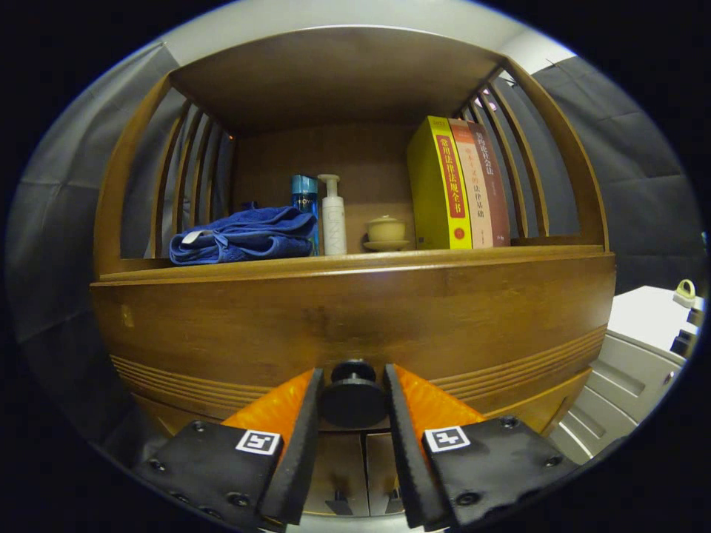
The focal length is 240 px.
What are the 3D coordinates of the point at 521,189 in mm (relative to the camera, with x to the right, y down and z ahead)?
(265, -145, 306)

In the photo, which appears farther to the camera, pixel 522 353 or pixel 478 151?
pixel 478 151

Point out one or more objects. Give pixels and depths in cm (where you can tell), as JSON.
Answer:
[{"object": "countertop", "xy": [355, 260], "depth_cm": 15.6}, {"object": "white pump bottle", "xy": [333, 218], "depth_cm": 46.7}, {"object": "folded blue towel", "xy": [244, 235], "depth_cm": 24.0}, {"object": "blue bottle", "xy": [304, 194], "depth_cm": 43.8}, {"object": "white cabinet", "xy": [644, 348]}, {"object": "small lidded cup", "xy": [386, 231], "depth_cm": 43.4}]

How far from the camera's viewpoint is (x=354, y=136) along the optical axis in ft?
1.658

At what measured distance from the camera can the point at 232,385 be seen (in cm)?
14.6

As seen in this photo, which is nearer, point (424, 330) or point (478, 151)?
point (424, 330)

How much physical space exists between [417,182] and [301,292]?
40.9 cm

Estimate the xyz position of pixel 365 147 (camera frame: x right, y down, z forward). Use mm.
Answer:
(23, -321, 507)

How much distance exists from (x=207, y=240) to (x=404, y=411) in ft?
0.907

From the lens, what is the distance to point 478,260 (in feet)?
0.508

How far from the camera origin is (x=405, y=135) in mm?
505

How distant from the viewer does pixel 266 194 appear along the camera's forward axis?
1.681 feet

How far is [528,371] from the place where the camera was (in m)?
0.151

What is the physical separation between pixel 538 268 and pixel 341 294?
6.08 inches

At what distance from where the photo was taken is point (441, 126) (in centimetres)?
33.7

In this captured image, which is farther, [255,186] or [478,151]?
[255,186]

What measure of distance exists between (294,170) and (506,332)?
1.767 feet

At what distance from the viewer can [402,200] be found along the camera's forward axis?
514 millimetres
